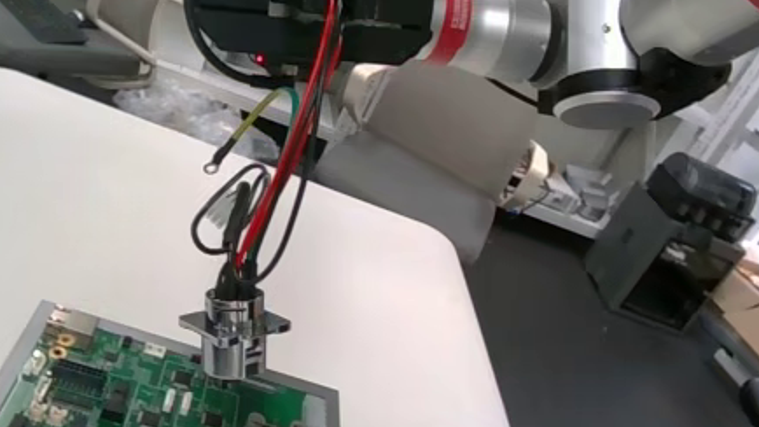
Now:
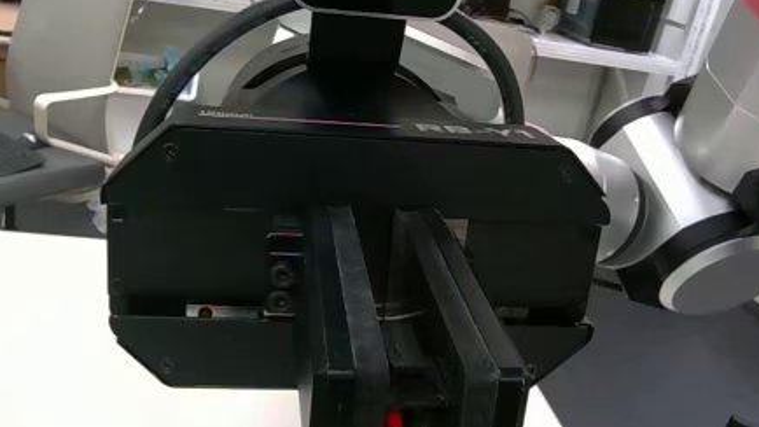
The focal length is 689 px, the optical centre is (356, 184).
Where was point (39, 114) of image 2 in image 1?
out of view
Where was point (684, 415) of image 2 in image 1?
out of view
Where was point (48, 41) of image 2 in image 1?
out of view
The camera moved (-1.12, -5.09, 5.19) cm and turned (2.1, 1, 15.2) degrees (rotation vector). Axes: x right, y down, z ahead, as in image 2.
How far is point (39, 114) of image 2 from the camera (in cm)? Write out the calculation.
In image 1: out of view, so can't triangulate
Estimated depth ≈ 158.8 cm
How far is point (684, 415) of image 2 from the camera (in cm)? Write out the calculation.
In image 1: out of view, so can't triangulate
Estimated depth ≈ 196.4 cm
